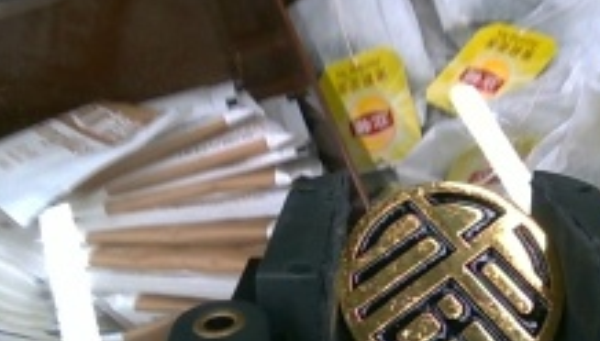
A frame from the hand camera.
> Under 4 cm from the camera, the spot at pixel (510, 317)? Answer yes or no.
No.
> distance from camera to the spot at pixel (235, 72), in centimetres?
Roughly 20.8 cm.
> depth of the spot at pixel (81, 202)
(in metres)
Roughly 0.161 m.
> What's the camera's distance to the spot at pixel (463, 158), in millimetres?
Roughly 139 mm.
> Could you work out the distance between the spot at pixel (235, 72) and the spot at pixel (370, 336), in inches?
Roughly 5.6 in.
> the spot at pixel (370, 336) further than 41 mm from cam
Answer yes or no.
Yes.
